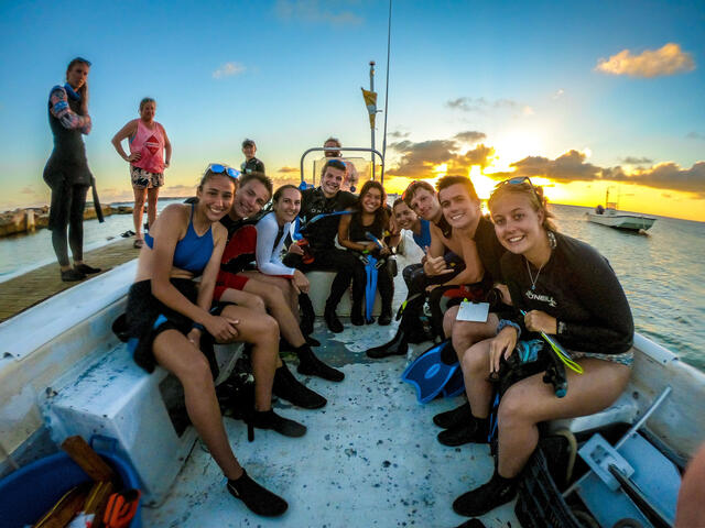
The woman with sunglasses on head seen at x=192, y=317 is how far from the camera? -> approximately 1.44 m
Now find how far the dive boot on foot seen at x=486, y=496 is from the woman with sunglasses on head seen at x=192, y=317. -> approximately 1.20 m
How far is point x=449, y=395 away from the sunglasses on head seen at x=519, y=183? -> approximately 1.00 m
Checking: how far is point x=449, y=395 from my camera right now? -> approximately 1.73 m
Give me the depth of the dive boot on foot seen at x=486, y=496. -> approximately 1.21 m
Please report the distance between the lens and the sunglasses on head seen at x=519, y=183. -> approximately 1.28 m
